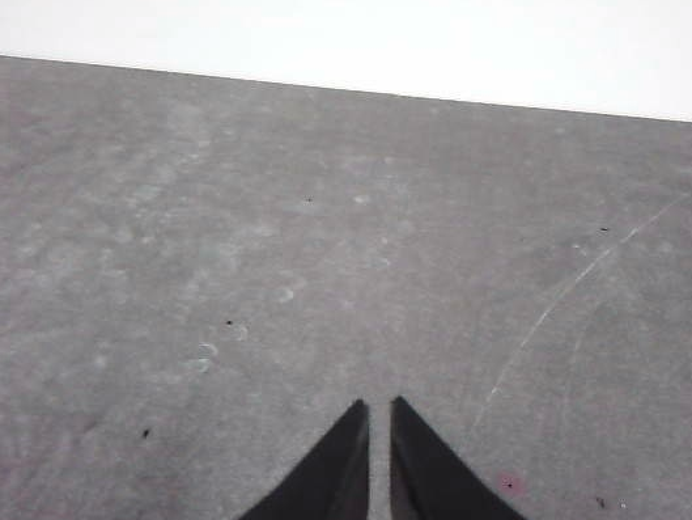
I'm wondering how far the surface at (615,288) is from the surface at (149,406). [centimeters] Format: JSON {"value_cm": 28.7}
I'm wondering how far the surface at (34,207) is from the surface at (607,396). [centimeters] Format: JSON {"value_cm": 38.6}
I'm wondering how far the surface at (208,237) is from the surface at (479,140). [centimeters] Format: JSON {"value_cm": 30.7}
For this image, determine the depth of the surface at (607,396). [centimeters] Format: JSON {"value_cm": 29.2}
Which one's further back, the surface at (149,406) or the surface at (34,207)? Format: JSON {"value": "surface at (34,207)"}
